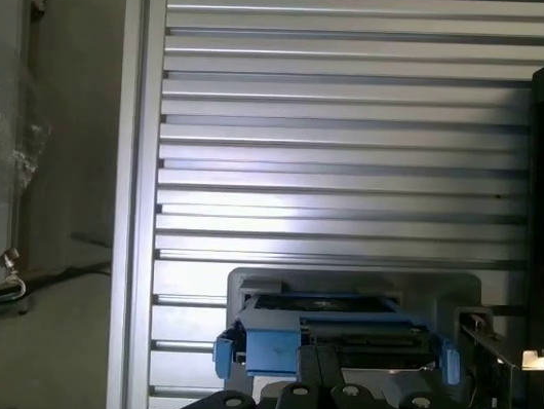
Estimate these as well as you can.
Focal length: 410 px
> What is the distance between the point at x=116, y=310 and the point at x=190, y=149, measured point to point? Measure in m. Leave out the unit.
0.154
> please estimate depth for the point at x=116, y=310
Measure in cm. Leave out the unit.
35.4
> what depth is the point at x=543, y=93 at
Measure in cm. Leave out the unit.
31.8
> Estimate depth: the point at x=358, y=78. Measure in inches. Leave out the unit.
13.8
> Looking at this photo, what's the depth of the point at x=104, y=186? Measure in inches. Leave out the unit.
47.3
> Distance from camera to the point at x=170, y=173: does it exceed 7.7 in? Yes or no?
Yes
